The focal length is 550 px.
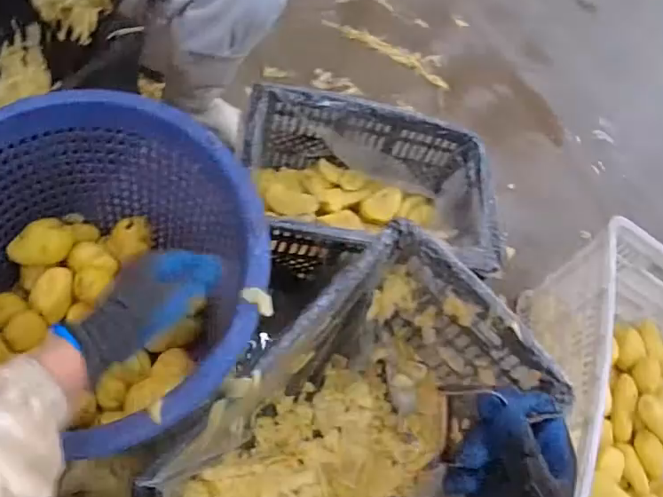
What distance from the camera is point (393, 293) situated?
80.6 centimetres

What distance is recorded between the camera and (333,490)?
79.8 centimetres

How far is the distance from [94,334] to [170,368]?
19.76 inches

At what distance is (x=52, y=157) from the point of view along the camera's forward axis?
27.59 inches

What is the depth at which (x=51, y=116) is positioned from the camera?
2.076 feet

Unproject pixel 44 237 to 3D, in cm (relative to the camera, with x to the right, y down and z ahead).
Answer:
(-44.3, -2.7, 77.0)

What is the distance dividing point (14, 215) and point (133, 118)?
28.1cm

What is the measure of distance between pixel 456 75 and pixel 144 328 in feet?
4.404

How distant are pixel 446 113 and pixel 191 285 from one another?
43.80 inches

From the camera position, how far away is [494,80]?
160.1 centimetres

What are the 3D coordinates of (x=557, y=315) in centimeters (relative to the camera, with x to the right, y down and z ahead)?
(43.9, 10.7, 97.7)

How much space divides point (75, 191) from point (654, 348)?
116.2 centimetres

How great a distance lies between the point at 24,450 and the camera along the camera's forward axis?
0.274 m

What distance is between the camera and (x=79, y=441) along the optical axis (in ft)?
1.460

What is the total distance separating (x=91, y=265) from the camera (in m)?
0.786

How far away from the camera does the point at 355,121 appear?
0.988 metres

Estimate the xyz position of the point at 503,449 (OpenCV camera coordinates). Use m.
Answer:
(0.108, 0.113, 0.301)
